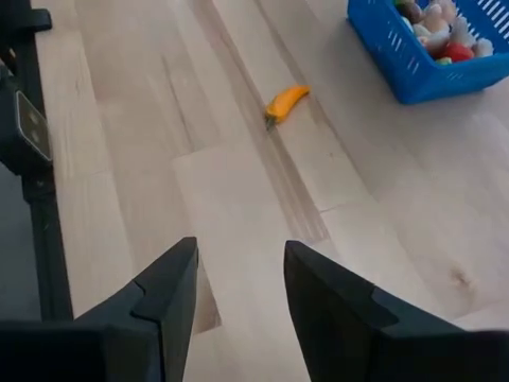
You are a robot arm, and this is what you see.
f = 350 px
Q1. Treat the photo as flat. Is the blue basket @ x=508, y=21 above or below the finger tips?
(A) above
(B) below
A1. (A) above

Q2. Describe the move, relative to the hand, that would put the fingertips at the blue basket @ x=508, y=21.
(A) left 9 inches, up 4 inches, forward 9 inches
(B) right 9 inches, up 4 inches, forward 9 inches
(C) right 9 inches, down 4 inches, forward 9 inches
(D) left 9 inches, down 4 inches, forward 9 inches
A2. (B) right 9 inches, up 4 inches, forward 9 inches

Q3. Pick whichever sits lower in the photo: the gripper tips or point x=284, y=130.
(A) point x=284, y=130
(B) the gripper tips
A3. (B) the gripper tips

